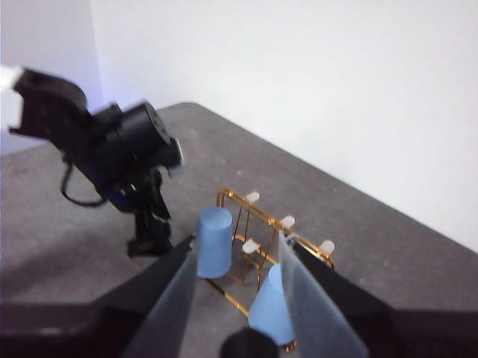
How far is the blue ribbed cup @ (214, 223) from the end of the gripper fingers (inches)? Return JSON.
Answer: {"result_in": 16.5}
